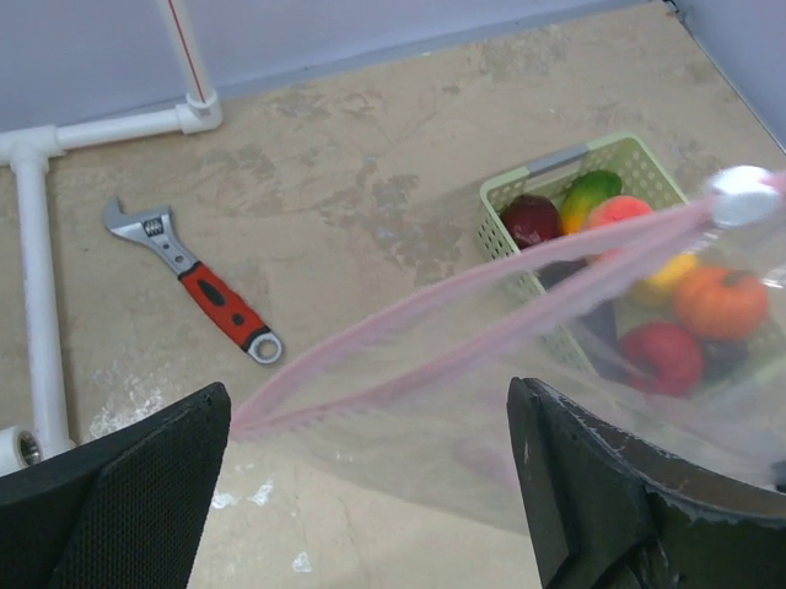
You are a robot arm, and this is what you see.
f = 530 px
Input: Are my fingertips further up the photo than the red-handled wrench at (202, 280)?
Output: no
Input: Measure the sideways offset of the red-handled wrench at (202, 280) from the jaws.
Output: left 19.8 centimetres
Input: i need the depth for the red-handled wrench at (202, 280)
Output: 53.7 centimetres
